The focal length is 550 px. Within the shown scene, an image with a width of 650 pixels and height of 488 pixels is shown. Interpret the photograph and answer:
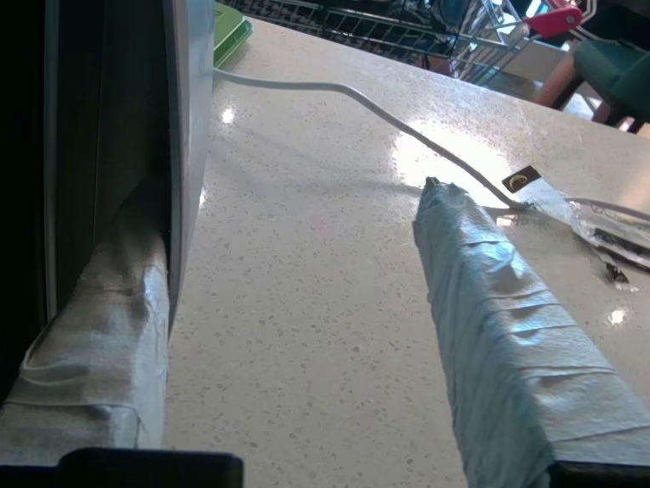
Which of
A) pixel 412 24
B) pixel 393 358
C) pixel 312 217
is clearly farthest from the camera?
pixel 412 24

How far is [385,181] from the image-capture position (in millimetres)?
510

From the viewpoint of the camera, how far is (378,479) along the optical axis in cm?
28.4

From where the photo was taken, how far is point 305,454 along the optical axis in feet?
0.921

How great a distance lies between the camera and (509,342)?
0.088 m

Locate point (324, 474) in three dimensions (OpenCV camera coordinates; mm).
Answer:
(-1, 114, 277)

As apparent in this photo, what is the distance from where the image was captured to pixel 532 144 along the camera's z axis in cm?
68.5

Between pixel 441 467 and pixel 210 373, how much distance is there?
0.434 feet

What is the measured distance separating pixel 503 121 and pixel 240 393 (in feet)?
1.811

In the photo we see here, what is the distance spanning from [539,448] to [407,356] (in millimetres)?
286

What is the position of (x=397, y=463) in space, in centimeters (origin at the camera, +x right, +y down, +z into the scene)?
(3.6, 11.3, 29.5)

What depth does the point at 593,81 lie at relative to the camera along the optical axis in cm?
229.8

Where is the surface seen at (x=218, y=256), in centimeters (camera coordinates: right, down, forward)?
(-7.4, 0.8, 36.9)

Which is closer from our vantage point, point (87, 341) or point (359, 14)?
point (87, 341)

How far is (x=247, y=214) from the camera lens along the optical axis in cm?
41.3

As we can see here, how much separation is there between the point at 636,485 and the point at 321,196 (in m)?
0.399

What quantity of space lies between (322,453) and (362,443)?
0.079 ft

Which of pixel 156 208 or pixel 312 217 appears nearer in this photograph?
pixel 156 208

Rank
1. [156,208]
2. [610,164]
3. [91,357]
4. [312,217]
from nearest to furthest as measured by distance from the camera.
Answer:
[91,357] < [156,208] < [312,217] < [610,164]

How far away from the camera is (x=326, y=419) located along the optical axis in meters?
0.300

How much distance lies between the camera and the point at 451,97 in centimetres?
72.7

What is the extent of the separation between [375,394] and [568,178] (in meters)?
0.429

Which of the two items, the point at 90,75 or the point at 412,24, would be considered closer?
the point at 90,75
